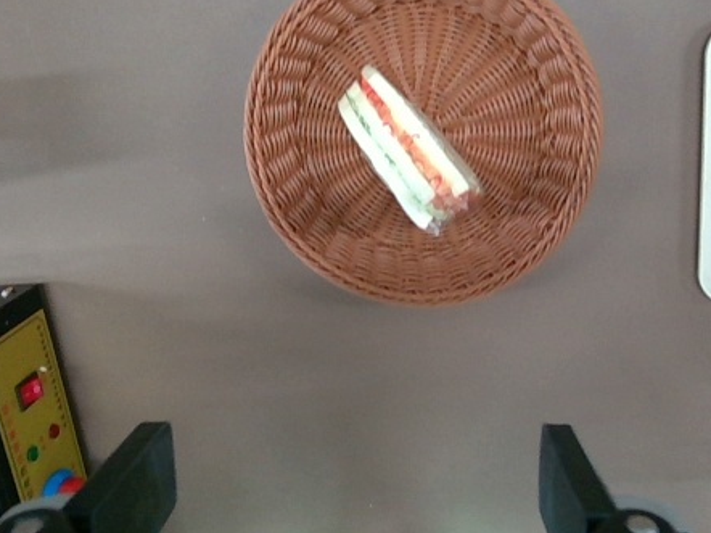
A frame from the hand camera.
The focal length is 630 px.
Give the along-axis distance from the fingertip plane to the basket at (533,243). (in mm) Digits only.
375

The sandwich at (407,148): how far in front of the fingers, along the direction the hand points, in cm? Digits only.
32.5

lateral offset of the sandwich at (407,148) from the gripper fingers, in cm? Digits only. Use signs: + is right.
1.4

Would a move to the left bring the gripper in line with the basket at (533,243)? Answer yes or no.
No

